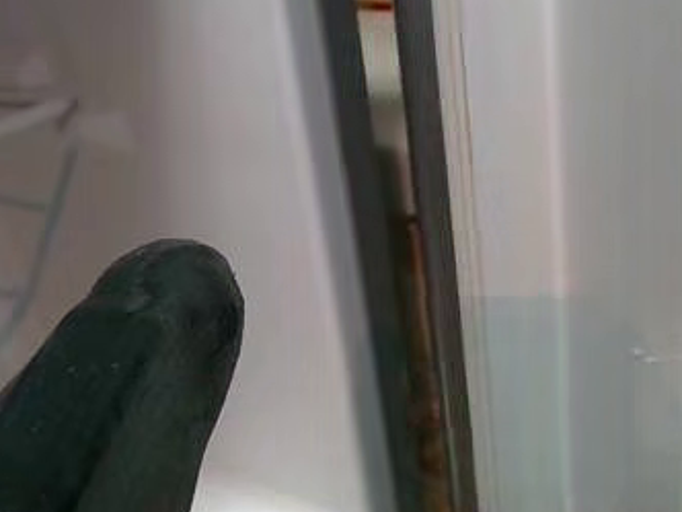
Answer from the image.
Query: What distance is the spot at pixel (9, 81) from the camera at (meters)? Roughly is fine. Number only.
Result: 0.34
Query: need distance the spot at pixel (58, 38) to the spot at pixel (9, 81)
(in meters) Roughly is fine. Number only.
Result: 0.04
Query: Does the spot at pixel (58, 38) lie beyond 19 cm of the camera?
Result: Yes.
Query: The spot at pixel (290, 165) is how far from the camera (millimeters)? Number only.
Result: 276
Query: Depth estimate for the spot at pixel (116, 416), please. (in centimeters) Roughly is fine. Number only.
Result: 7
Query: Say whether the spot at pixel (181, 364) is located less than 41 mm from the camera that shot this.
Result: No.
